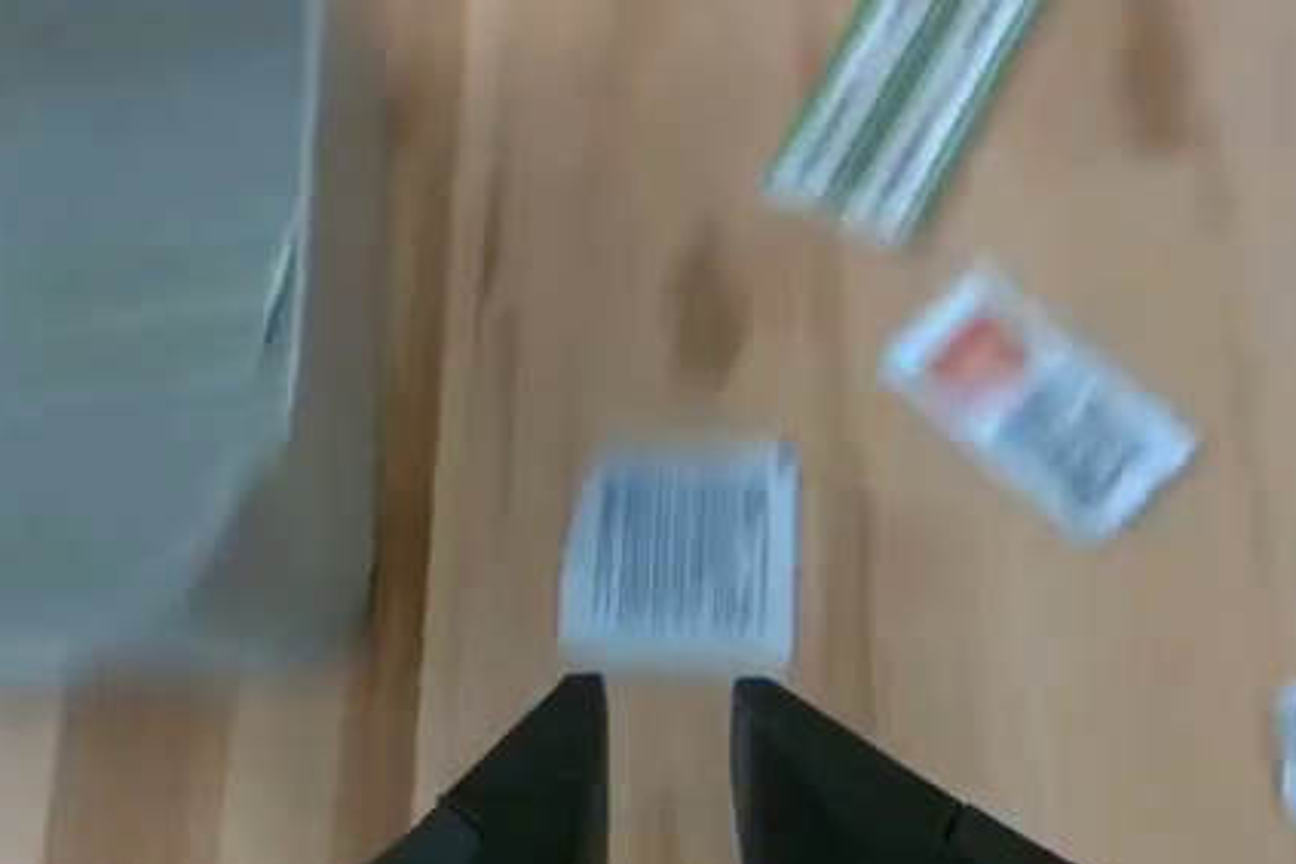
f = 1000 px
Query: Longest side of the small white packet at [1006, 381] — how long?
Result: 6.2 cm.
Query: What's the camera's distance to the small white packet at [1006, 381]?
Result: 21.9 cm.
